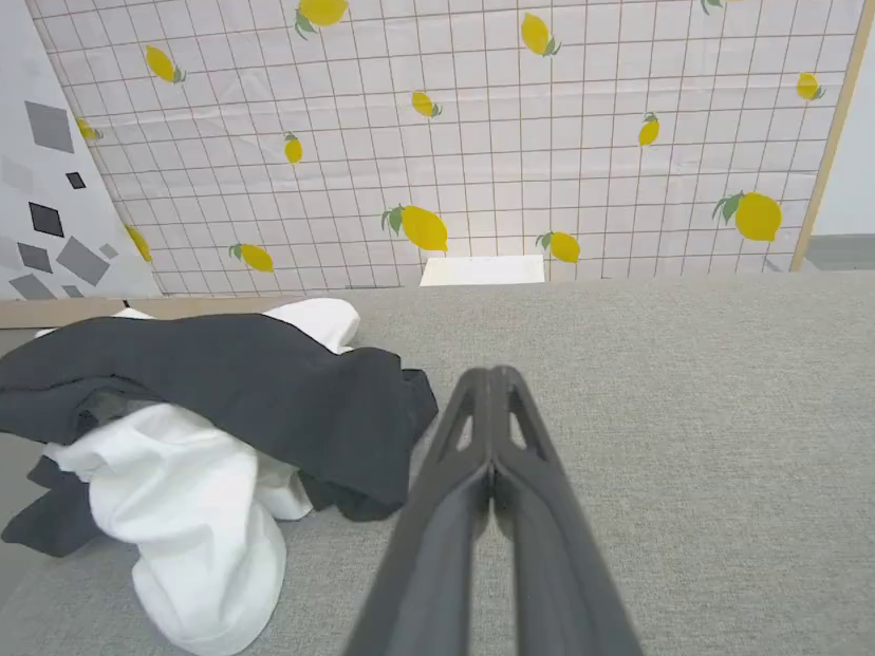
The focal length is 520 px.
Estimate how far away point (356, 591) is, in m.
0.244
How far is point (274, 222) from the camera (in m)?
0.988
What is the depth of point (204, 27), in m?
0.792
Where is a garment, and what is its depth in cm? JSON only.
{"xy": [208, 449], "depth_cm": 23.1}
